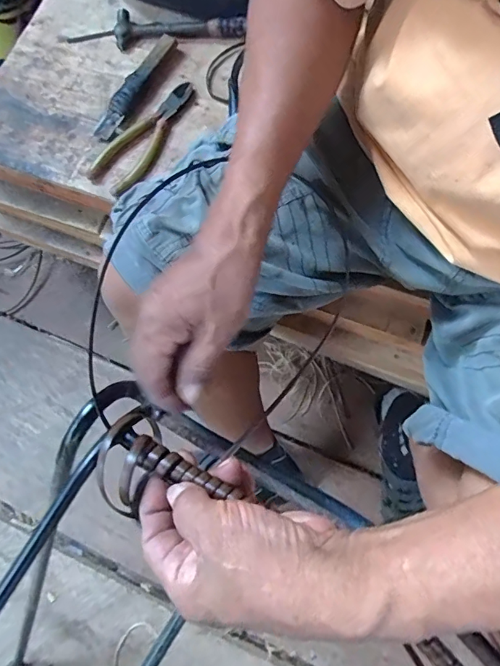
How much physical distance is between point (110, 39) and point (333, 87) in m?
0.405

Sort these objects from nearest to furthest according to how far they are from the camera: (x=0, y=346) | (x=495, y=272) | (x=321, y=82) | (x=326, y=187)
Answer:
(x=321, y=82), (x=495, y=272), (x=326, y=187), (x=0, y=346)

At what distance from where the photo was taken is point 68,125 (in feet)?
1.730

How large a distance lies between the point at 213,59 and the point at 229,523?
0.528m

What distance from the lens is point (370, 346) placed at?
1.957ft

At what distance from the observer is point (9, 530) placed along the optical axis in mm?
748

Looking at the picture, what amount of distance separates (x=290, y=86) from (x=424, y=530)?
10.64 inches

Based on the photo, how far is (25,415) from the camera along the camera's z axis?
2.530ft

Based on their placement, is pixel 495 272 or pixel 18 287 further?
pixel 18 287

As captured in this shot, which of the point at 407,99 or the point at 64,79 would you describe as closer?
the point at 407,99

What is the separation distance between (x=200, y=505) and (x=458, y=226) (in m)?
0.249

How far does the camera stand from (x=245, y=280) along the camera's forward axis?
0.278 metres

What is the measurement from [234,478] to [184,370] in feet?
0.251

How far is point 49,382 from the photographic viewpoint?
0.784 m

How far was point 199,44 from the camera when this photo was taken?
0.527 m

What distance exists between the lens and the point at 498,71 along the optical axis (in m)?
0.230

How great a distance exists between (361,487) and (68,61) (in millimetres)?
737

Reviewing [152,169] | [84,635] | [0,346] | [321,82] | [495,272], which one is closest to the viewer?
[321,82]

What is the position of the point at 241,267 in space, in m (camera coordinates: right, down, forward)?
(-0.006, -0.042, 0.275)

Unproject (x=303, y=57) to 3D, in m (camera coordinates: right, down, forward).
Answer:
(0.036, -0.188, 0.281)

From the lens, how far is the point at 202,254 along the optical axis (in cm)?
27.5

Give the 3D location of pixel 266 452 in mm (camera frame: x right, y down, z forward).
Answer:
(21, 152, 634)

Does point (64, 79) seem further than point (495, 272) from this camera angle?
Yes
